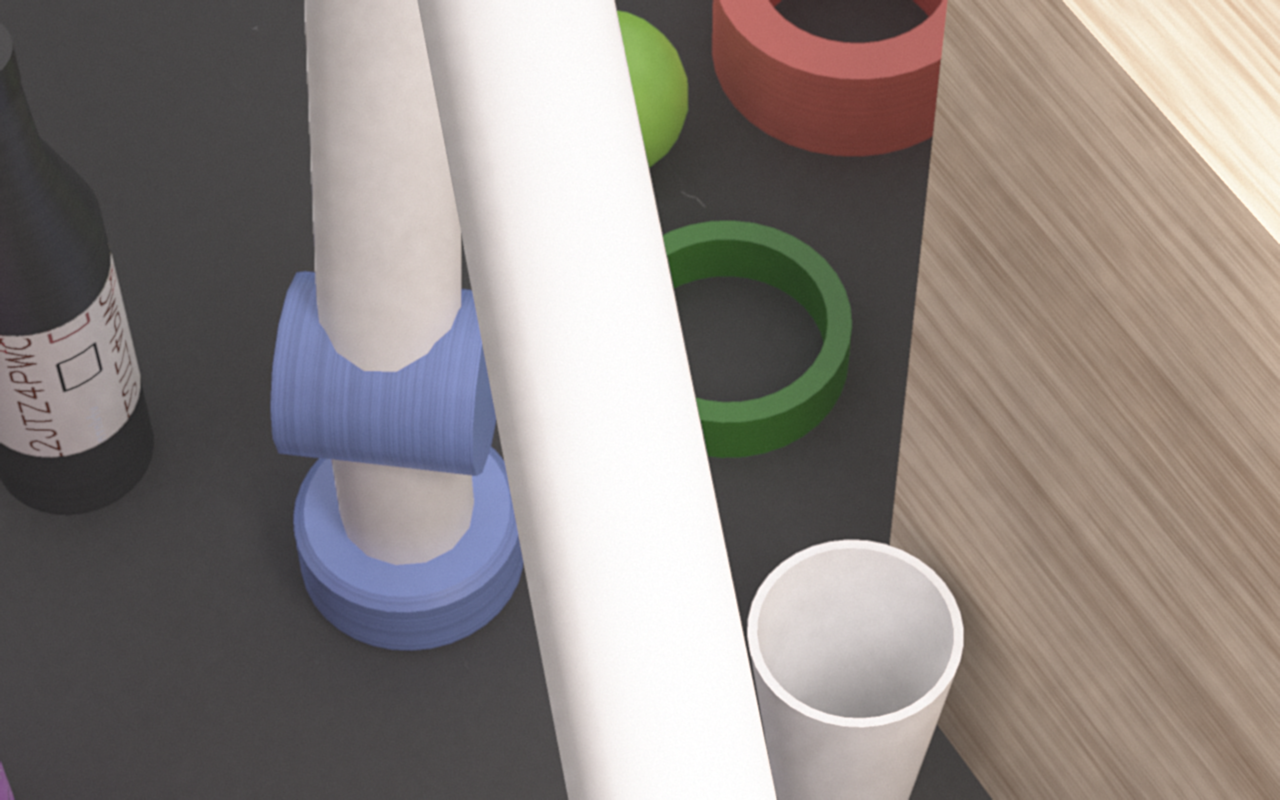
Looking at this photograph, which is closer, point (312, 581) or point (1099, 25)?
point (1099, 25)

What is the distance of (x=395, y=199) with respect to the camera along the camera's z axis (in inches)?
40.51

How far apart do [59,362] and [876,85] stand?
0.342 m

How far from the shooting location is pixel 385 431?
108.1 centimetres

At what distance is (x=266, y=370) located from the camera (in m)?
1.252

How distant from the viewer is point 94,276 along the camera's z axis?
1121 millimetres

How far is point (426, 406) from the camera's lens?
3.524 feet

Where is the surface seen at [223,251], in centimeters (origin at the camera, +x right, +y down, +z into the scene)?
(-16.4, -5.8, 128.5)

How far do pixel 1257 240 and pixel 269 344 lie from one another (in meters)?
0.549

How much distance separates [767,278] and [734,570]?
0.431 feet

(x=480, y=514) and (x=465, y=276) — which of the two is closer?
(x=480, y=514)

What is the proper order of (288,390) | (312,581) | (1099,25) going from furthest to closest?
(312,581) > (288,390) > (1099,25)

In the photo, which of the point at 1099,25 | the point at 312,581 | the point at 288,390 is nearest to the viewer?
the point at 1099,25

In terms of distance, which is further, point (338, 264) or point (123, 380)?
point (123, 380)

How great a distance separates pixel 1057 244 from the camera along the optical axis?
898mm

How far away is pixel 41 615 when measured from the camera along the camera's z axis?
46.92 inches

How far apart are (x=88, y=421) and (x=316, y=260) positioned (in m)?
0.151

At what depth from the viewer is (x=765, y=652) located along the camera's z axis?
43.02 inches

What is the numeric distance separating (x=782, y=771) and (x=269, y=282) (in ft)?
1.006

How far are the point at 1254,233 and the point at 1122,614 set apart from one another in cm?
20.5

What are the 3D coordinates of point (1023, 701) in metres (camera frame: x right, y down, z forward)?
(0.127, 0.099, 1.077)

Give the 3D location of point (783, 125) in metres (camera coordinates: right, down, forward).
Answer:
(0.057, -0.110, 1.305)

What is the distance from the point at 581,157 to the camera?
77.9cm
